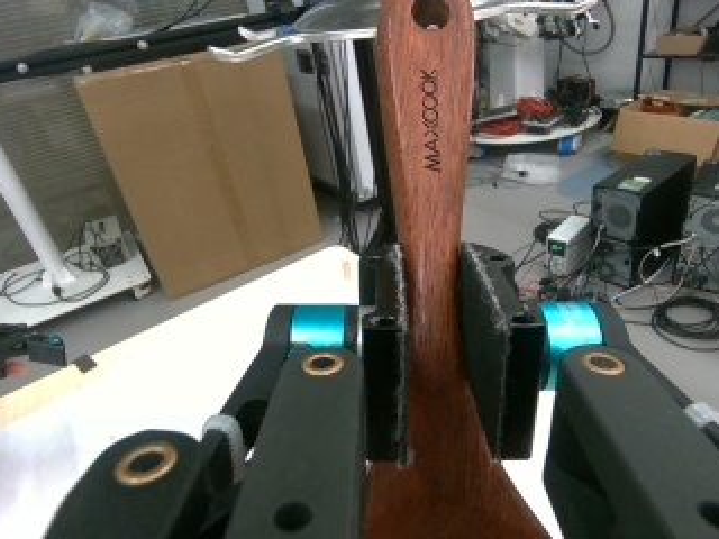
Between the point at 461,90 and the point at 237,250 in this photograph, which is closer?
the point at 461,90

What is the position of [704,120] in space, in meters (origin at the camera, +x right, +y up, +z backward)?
(1.502, 0.651, -2.043)

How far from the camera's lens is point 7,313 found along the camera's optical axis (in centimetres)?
212.2

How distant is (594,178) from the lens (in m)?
2.456

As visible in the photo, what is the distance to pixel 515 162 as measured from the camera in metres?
2.755

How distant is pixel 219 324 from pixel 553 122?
265.0 centimetres

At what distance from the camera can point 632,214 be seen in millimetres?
1504

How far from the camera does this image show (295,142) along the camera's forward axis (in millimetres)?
2143

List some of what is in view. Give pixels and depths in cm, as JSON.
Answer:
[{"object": "wooden spatula", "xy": [428, 169], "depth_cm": 9.8}]

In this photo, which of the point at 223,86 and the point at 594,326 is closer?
the point at 594,326

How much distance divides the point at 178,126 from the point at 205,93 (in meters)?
0.166

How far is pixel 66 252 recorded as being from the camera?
8.218 ft

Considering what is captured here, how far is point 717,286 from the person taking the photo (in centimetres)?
152.0

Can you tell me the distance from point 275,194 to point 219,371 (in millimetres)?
1633

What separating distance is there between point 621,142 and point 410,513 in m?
2.815

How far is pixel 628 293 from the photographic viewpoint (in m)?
1.619

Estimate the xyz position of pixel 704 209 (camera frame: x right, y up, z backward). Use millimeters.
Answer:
(1053, 182, -1434)

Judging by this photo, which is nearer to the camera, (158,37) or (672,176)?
(158,37)
